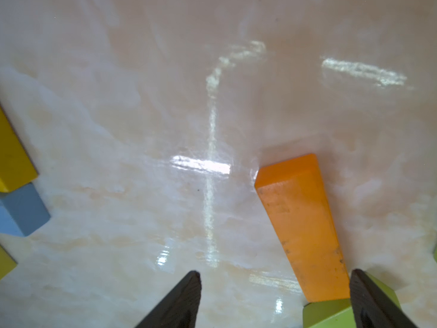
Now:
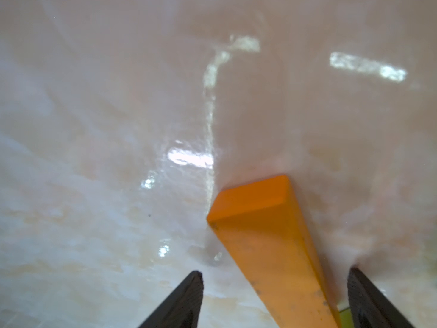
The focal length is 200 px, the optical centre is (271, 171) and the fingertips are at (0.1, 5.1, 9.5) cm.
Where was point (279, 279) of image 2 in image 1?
[306, 237]
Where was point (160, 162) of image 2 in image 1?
[215, 144]
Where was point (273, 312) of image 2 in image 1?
[297, 271]
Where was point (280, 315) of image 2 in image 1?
[303, 274]
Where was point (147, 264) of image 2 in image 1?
[188, 237]
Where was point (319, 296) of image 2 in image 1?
[337, 254]
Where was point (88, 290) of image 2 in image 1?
[129, 264]
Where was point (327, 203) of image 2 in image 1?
[344, 178]
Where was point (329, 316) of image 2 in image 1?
[344, 274]
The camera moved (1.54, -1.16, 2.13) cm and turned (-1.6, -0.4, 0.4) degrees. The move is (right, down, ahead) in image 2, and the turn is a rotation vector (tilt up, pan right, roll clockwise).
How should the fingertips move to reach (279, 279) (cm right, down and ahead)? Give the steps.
Match in image 1: (306, 237)
Lens distortion: small
Corrected for the turn = (306, 237) rotated by (1.6, 0.4, -0.4) degrees = (308, 231)
Parallax in y = 231 - 279 = -48 px
Pixels from centre = 231 - 171 = 60 px
Depth = (focal length * move down - pixels from centre * move ahead) / parallax = (200 * (-1.16) - 60 * 2.13) / (-48) = (-232 - 127.8) / (-48) = -359.8 / (-48) = 7.5 cm
Right of the camera: about 0.3 cm
Down from the camera: about 3.8 cm
Offset = (right, down, depth) - fingertips = (0.3, 3.8, 7.5) - (0.1, 5.1, 9.5) = (0.2, -1.3, -2.0) cm
Between the fingers? no
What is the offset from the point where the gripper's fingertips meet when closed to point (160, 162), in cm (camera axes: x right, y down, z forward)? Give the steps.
Match in image 1: (215, 144)
Lens distortion: small
Corrected for the turn = (215, 144) rotated by (1.6, 0.4, -0.4) degrees = (216, 139)
Parallax in x = 216 - 160 = 56 px
Pixels from centre = 216 - 271 = -55 px
Depth = (focal length * move right - pixels from centre * move ahead) / parallax = (200 * 1.54 - (-55) * 2.13) / 56 = (308 - (-117.15)) / 56 = 425.15 / 56 = 7.6 cm
Right of the camera = (x - centre x) * depth / focal length = (160 - 271) * 7.6 / 200 = -4.2 cm
Down from the camera = (y - centre y) * depth / focal length = (162 - 171) * 7.6 / 200 = -0.3 cm
Offset = (right, down, depth) - fingertips = (-4.2, -0.3, 7.6) - (0.1, 5.1, 9.5) = (-4.3, -5.4, -1.9) cm
Between the fingers? no
